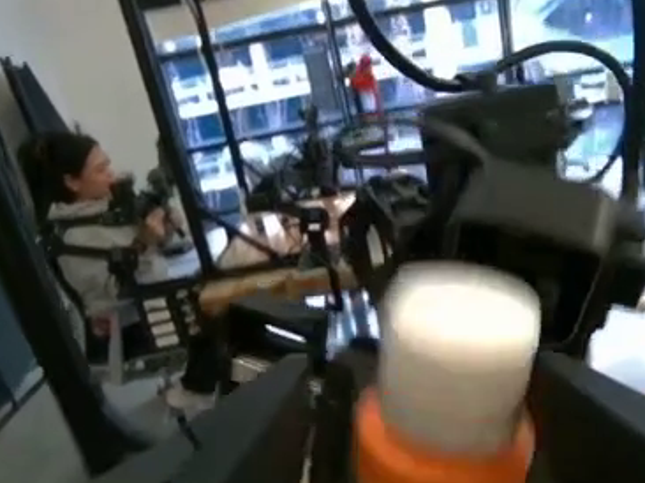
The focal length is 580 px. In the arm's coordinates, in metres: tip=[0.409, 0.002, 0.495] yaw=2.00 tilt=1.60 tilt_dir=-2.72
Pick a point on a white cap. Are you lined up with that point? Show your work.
White cap: at (448, 353)
Spot straight below the gripper: (437, 380)
Gap right in the picture ≈ 0.003 m
Gap up in the picture ≈ -0.015 m, after correcting for the viewing angle (in raw pixels, the point is above the landing spot)
Picture right, in the arm's axes = (cos(yaw), sin(yaw)) = (cos(2.00), sin(2.00)) = (-0.416, 0.909)
Picture up, in the arm's axes = (-sin(yaw), cos(yaw)) = (-0.909, -0.416)
Move = gap right × picture right + gap up × picture up = 0.003 × (-0.416, 0.909) + (-0.015) × (-0.909, -0.416) = (0.012, 0.009) m
Target = tip + move = (0.409, 0.002) + (0.012, 0.009) = (0.421, 0.011) m
Distance to move = √(0.012² + 0.009²) = 0.015 m
Lined up (within 0.02 m)? 0.015 < 0.02, so yes
